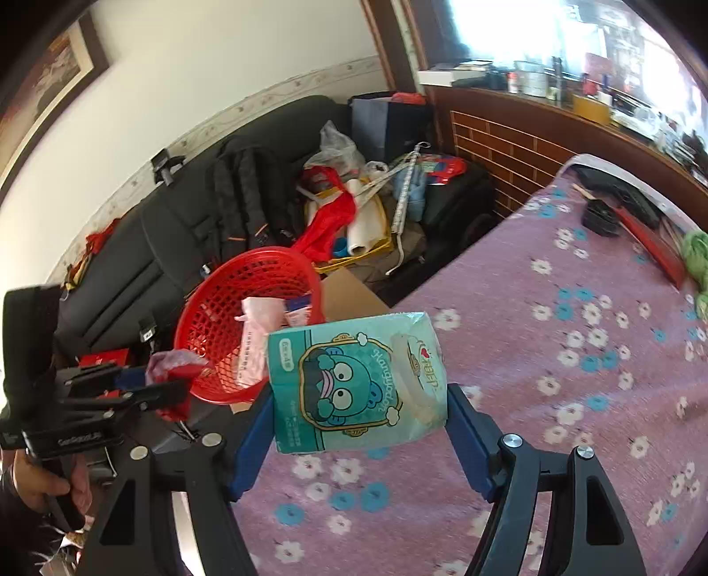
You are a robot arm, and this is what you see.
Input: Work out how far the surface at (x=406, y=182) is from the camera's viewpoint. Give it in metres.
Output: 0.82 m
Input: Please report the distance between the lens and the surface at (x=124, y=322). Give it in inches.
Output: 34 in
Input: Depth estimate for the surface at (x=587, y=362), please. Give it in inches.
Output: 7 in
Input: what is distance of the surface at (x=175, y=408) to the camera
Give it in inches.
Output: 6 in
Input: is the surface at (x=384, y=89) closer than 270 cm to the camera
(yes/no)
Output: yes
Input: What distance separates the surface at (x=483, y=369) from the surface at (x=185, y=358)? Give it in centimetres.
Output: 25 cm
